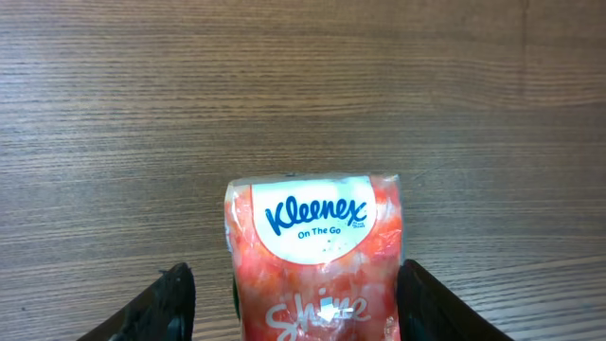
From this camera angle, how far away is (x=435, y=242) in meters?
0.220

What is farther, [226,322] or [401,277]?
[226,322]

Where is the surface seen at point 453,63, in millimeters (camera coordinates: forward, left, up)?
(218, -106, 76)

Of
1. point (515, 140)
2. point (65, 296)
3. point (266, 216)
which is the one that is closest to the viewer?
point (266, 216)

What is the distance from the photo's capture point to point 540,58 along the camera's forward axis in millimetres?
229

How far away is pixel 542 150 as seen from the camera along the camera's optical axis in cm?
23.2

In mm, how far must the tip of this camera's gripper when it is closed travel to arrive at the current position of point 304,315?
12

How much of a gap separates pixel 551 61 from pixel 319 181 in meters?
0.251

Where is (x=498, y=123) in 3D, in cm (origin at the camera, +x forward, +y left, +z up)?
(22.5, -14.4, 3.5)

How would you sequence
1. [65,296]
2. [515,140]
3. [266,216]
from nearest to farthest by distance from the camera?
[266,216] < [65,296] < [515,140]

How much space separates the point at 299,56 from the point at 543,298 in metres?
0.260

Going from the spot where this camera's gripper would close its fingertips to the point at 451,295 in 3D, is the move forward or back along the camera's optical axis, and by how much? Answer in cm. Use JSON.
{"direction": "back", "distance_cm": 2.2}

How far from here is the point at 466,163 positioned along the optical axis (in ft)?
0.728

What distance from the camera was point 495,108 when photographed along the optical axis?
224mm

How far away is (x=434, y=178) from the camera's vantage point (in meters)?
0.218

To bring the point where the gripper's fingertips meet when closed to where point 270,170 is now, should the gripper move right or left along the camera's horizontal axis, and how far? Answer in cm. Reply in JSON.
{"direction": "left", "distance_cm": 2.0}

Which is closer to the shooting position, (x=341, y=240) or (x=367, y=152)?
(x=341, y=240)

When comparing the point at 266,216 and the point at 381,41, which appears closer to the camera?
the point at 266,216

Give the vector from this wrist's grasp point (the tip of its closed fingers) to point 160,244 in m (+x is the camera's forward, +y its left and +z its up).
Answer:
(0.093, 0.087, -0.012)

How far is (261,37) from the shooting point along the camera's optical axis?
19.6 centimetres

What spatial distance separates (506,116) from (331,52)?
139 millimetres

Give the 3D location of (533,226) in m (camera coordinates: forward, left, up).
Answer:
(0.233, -0.176, -0.043)

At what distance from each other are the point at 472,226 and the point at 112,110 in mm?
255

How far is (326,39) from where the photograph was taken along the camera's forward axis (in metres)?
0.202

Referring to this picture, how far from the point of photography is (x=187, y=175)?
0.190 metres

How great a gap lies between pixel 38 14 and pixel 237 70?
0.115 m
